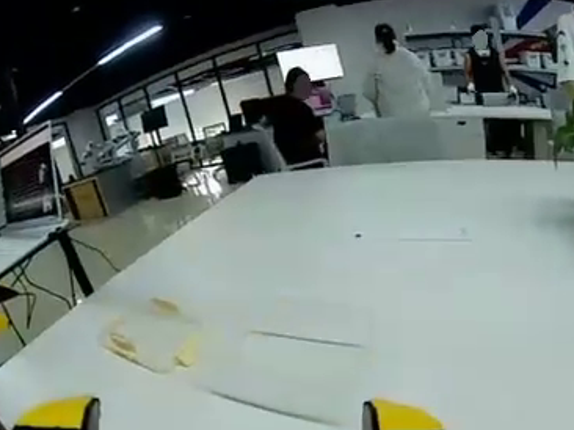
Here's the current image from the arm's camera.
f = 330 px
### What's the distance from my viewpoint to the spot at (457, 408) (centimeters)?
24.1 cm

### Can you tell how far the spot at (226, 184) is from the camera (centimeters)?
471.5 cm

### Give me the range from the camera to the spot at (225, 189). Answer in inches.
175.3 in

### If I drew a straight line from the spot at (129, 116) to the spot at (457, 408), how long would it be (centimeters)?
577.4 cm

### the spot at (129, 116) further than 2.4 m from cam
yes

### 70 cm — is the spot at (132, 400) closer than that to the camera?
yes

